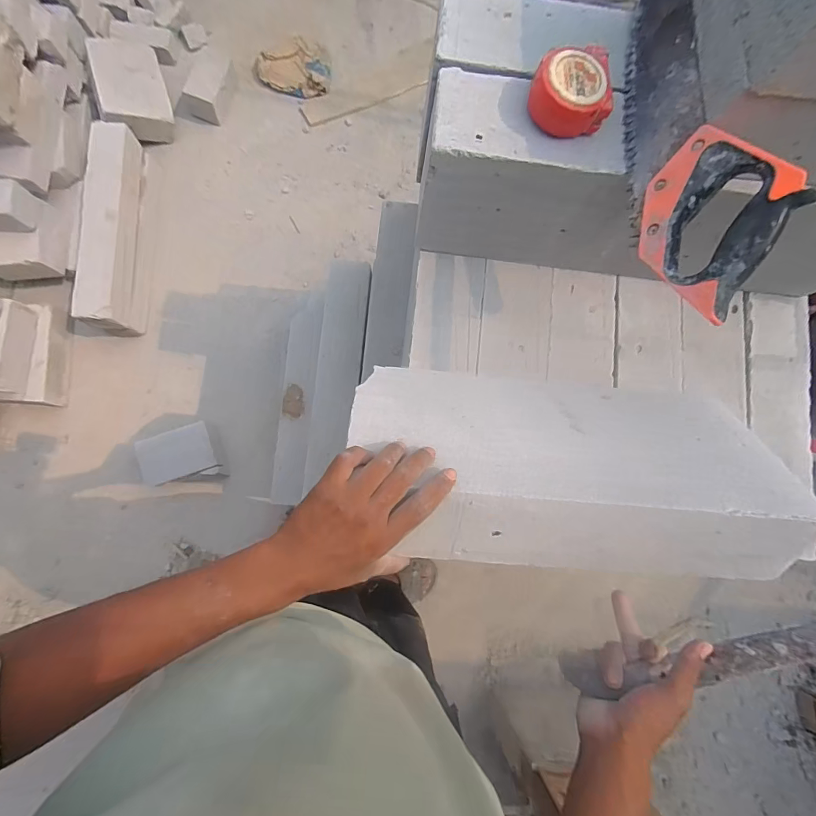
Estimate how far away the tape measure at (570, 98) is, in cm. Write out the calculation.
Edge pixels: (570, 47), (570, 138)
Physical size ≈ 9.0 cm
Size in the image = 138 − 47 = 91 px
Focal length ≈ 430 px
Depth = focal length × physical size / size in the image = 430 × 9.0 / 91 = 42.5 cm
